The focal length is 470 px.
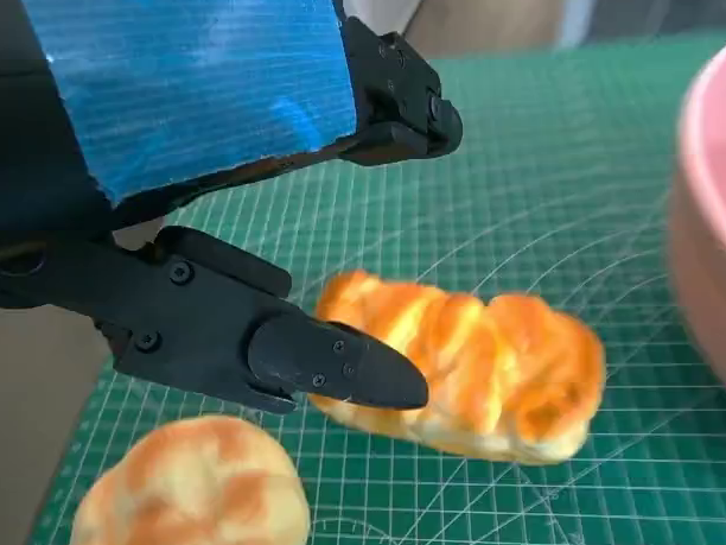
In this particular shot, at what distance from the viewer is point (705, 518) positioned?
0.160m

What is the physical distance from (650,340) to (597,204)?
0.270 feet

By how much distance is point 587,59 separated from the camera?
0.328 meters

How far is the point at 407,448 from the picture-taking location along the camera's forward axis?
188mm

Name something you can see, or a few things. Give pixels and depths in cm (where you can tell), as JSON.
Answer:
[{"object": "long glazed bread", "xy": [476, 357]}, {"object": "round bun", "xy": [192, 495], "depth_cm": 14.2}]

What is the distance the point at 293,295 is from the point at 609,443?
0.155m

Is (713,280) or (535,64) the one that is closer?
(713,280)

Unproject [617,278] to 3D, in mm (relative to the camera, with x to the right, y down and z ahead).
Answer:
(122, 3, 221)

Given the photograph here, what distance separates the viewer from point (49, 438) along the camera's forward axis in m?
0.210

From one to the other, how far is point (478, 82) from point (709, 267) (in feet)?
0.805

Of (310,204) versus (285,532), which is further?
(310,204)

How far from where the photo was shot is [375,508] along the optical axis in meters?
0.176

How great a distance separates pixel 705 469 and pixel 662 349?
4.9cm

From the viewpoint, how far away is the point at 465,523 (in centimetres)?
16.9

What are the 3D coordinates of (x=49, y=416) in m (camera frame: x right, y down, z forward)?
(-0.147, 0.067, 0.217)

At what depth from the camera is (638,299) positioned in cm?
21.3

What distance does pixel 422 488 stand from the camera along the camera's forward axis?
0.178 metres

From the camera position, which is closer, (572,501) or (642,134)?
(572,501)
